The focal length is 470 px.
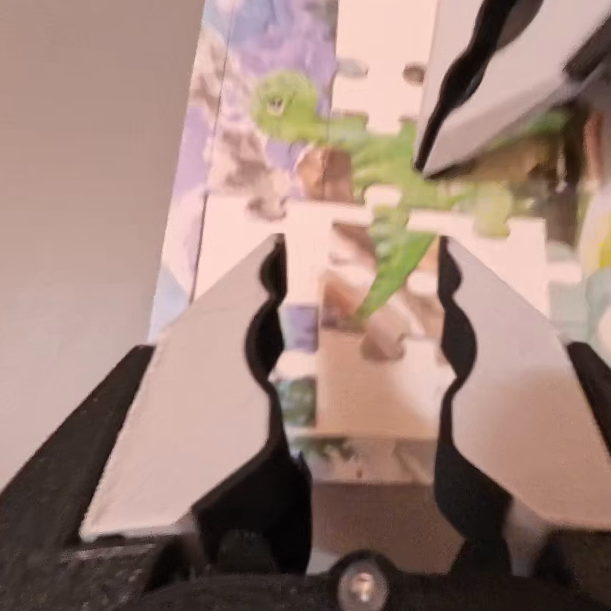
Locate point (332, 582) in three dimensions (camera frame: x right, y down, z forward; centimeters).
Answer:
(0.4, 3.1, 5.5)

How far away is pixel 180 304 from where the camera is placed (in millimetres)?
182

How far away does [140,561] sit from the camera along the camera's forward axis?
6.2cm

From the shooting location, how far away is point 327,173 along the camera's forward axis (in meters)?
0.193

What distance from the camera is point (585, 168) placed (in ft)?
0.622

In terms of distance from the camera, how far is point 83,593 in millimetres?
60

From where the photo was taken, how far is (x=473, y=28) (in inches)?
5.86

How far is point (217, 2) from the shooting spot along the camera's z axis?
21.5 cm

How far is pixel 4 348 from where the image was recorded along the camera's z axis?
18.1 cm

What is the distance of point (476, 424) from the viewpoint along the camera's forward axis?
0.073m
